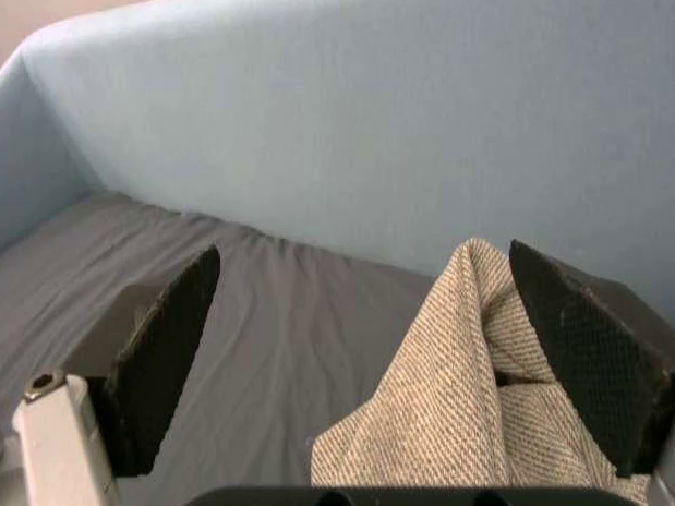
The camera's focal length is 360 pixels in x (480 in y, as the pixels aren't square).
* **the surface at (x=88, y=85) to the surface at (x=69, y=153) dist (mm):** 278
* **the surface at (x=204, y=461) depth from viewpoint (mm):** 445
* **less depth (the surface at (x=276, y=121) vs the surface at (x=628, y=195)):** surface at (x=628, y=195)
